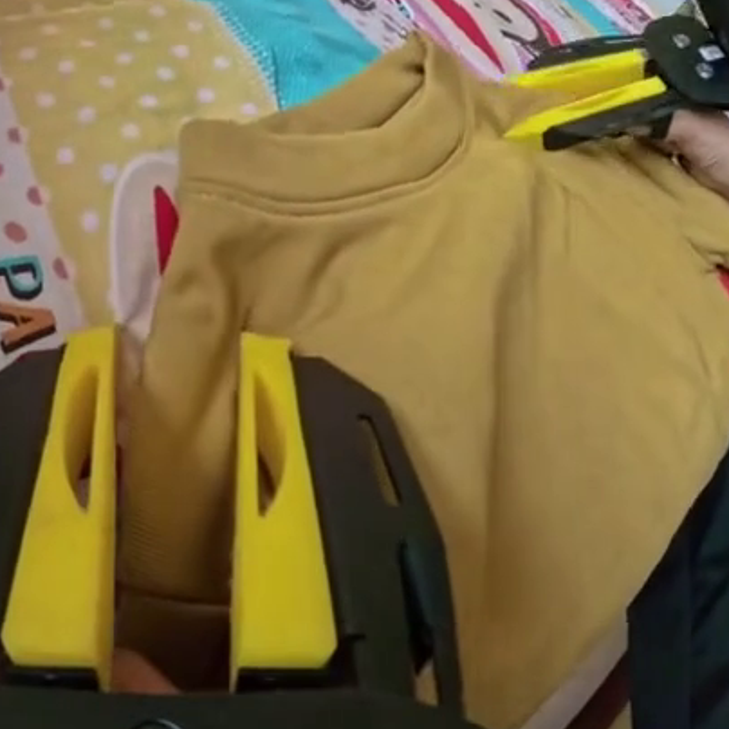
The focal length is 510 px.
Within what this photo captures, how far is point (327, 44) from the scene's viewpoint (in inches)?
11.95

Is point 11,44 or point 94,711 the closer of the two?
point 94,711

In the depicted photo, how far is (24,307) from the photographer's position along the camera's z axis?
0.483ft

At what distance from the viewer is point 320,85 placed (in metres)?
0.272

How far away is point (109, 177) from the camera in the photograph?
18.6cm

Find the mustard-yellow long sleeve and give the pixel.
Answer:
(426, 334)

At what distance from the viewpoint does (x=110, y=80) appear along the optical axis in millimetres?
208

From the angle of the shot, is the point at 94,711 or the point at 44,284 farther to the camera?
the point at 44,284

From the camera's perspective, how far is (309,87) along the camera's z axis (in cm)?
26.6

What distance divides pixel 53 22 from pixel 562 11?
729 mm

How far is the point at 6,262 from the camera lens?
150mm

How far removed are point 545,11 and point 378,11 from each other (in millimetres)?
372

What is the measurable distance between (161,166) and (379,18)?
0.931 ft

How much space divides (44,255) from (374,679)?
0.175 metres

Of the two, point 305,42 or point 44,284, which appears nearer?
point 44,284

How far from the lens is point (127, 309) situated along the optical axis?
0.168 metres

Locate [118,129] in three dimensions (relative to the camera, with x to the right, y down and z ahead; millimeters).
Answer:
(-106, -110, 198)

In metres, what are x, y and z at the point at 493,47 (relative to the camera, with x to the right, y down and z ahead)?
(0.152, -0.307, 0.465)
